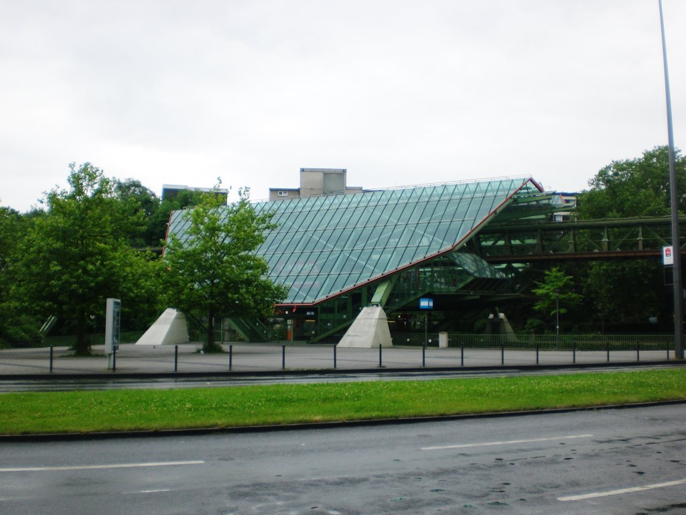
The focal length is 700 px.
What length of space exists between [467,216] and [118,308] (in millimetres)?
33202

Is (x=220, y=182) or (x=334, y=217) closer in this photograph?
(x=220, y=182)

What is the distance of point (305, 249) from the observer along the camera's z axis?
5747cm

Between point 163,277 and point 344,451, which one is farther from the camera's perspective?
point 163,277

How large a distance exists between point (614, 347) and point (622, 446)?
36.8m

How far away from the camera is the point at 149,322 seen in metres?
60.2

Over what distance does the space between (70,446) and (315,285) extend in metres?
42.0

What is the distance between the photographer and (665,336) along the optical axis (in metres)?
42.7

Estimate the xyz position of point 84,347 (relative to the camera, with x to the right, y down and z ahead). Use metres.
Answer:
(-12.72, 4.40, 34.69)

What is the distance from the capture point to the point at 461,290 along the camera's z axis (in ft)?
174

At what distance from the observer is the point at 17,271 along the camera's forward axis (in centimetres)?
3350

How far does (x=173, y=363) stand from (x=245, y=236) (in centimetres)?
1237

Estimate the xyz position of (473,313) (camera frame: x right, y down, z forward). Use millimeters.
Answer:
(11747, 5043, 63500)

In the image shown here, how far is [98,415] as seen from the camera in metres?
12.2

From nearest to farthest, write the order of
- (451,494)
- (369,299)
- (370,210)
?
(451,494)
(369,299)
(370,210)

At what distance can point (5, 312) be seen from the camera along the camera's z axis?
41594mm

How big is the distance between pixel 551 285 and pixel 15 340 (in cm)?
4241

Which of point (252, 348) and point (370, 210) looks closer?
point (252, 348)

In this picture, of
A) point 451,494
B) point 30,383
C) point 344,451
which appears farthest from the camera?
point 30,383

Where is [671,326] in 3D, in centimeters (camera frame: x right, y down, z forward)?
(3105, 649, 6656)

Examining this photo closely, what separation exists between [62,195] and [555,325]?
54.4 metres

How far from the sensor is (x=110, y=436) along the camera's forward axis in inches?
430

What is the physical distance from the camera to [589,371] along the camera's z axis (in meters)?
24.5
